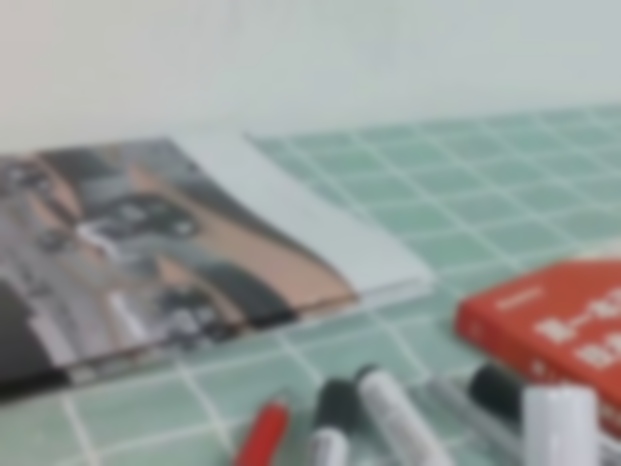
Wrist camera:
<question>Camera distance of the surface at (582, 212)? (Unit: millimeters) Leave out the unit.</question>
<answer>613</answer>
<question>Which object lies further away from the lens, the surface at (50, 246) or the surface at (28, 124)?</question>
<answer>surface at (28, 124)</answer>
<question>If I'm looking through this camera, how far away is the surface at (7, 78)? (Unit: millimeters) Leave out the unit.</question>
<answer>586</answer>
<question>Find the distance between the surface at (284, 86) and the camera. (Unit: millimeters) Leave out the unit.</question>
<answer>659</answer>
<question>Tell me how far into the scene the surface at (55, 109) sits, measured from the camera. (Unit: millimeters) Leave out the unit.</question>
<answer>605</answer>
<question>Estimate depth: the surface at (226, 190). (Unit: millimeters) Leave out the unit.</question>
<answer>589</answer>
